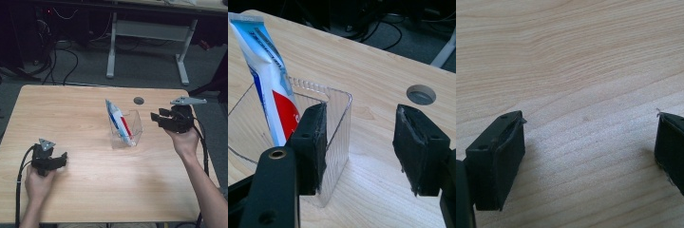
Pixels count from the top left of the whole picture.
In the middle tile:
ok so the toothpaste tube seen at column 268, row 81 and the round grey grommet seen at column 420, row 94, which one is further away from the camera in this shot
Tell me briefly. Farther: the round grey grommet
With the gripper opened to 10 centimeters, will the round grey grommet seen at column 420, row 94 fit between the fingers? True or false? true
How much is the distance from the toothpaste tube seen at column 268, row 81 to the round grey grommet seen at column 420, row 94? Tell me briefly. Estimated: 26.8 centimeters.
